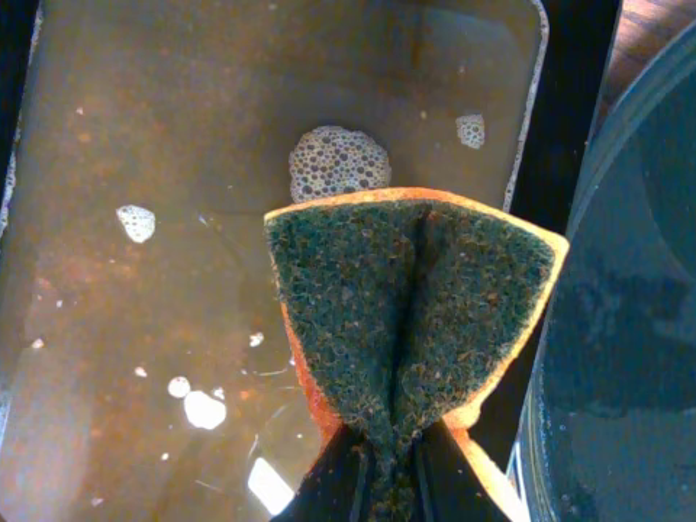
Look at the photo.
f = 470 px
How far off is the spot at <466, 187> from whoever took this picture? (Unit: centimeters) 17.8
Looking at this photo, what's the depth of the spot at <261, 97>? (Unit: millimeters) 169
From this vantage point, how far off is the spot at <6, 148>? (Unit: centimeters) 16.2
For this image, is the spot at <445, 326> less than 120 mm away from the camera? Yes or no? yes
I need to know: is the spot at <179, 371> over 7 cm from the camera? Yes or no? yes
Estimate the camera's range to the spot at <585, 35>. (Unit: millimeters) 153
